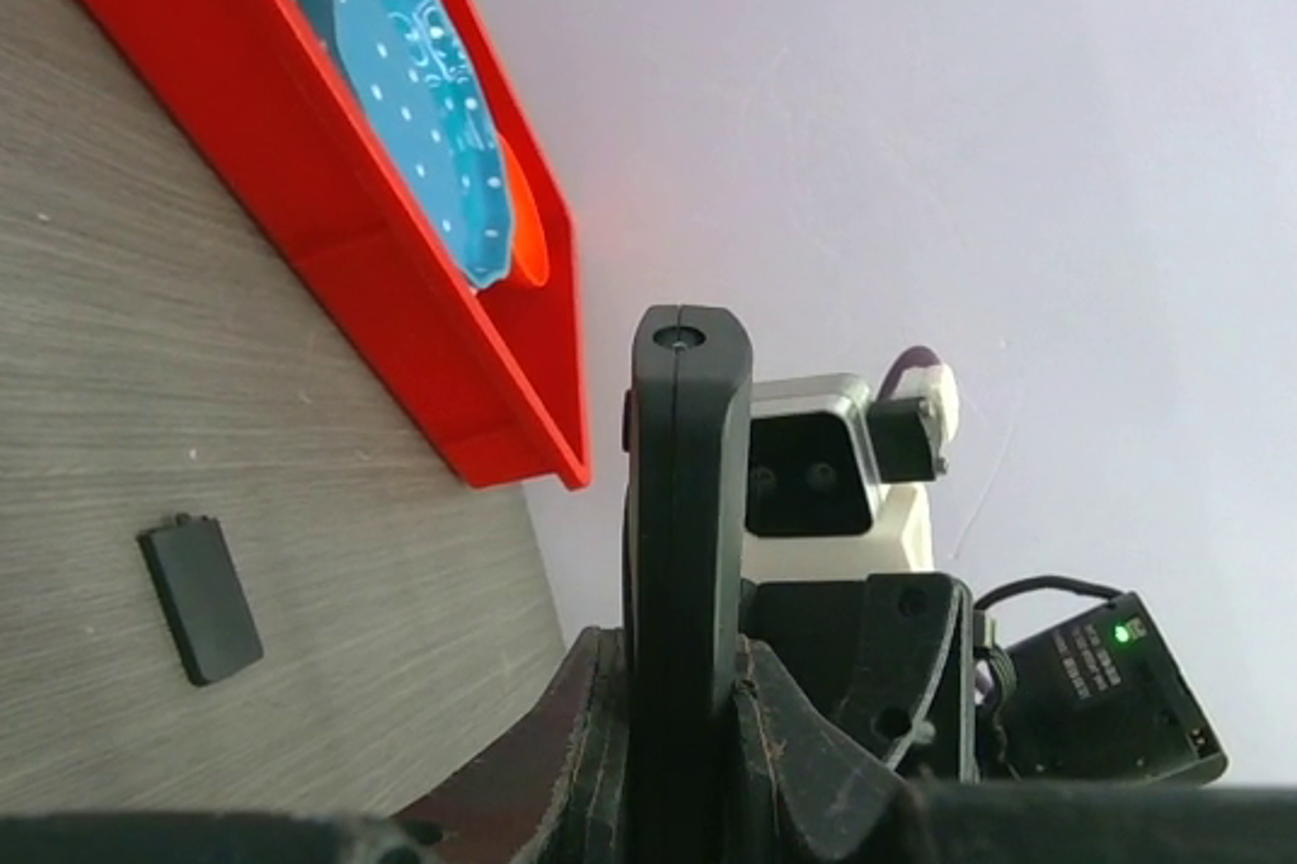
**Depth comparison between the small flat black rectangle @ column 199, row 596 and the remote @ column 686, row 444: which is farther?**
The small flat black rectangle is the farther one.

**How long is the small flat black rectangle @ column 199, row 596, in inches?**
My estimate is 2.4 in.

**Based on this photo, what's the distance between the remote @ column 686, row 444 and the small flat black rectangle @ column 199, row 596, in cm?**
approx 29.6 cm

